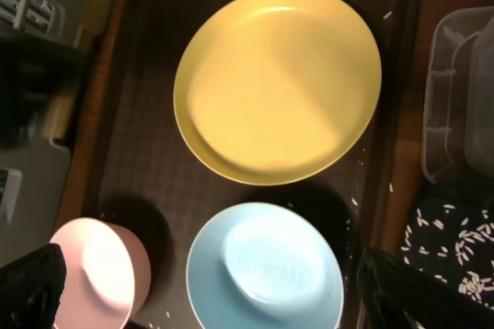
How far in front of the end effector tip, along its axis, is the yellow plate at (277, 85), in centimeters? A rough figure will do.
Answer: Around 22 centimeters to go.
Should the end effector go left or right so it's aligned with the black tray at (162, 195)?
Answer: Left!
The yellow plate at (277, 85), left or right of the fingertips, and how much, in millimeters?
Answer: For the yellow plate at (277, 85): 64 millimeters to the right.
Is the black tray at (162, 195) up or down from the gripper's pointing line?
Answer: To aim directly at the black tray at (162, 195), the end effector must shift, in its own frame, down.
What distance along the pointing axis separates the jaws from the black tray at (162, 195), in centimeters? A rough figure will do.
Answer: Roughly 20 centimeters ahead of the tips.
